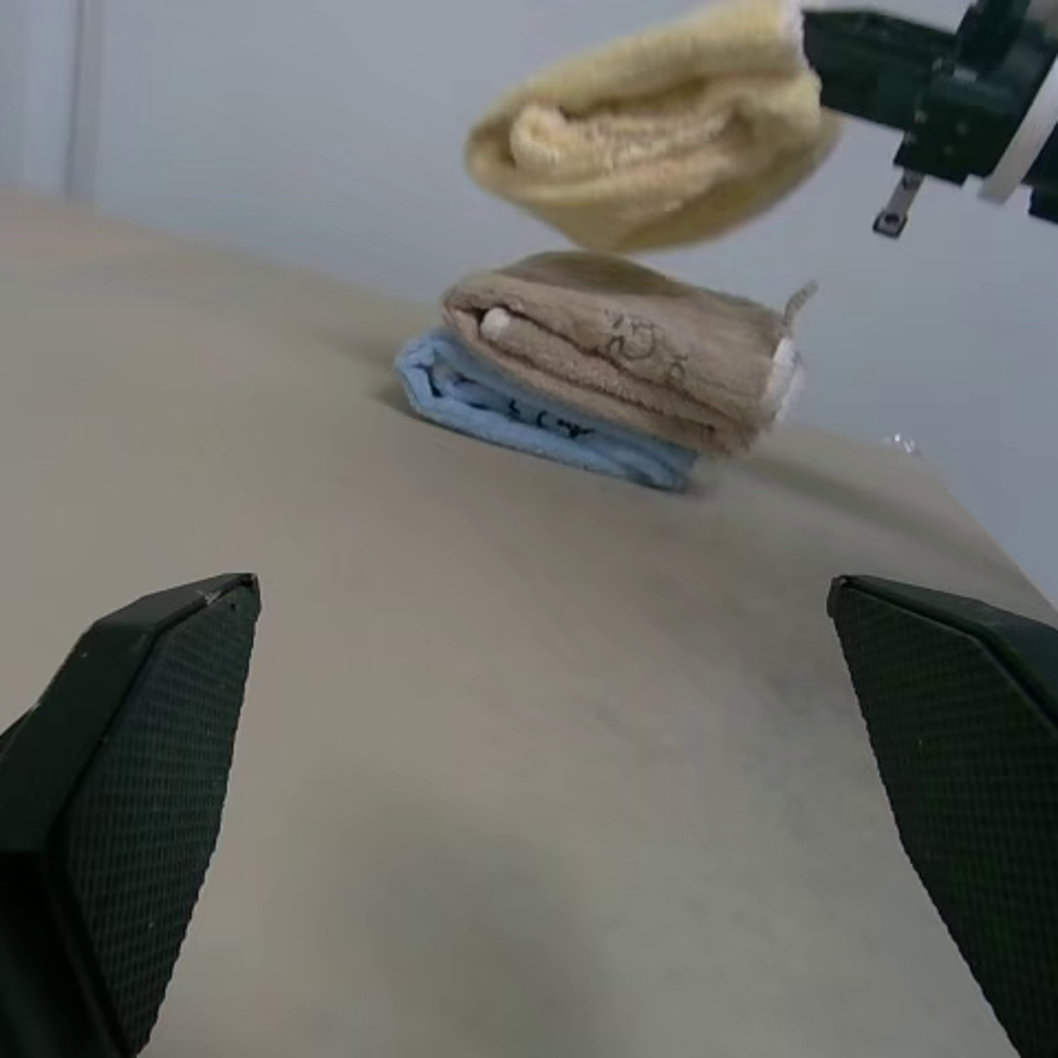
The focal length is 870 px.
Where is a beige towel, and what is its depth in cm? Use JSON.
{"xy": [686, 364], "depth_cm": 35.3}
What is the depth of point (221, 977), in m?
0.121
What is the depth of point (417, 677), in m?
0.211
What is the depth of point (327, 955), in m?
0.131
